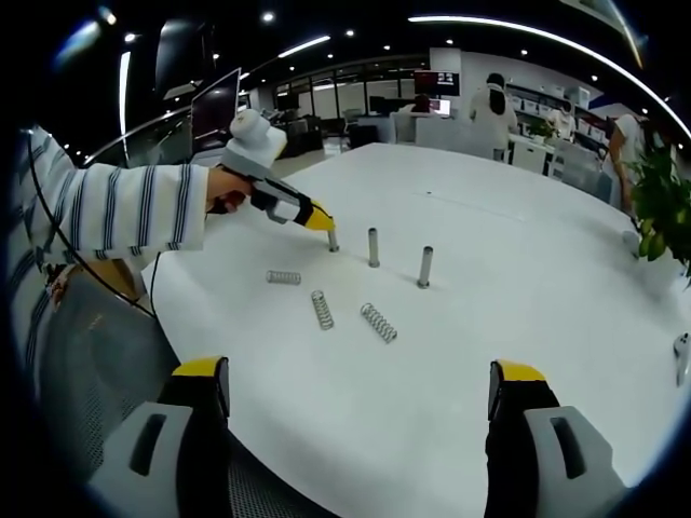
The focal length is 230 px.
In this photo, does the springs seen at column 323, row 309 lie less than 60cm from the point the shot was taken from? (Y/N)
Y
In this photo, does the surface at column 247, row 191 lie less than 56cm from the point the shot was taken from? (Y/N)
Y
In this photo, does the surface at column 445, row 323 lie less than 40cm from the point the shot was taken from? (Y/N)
Y
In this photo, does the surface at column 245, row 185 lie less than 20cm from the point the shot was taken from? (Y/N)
N
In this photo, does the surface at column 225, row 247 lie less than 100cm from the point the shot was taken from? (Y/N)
Y
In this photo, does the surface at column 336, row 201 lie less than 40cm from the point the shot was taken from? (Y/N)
N
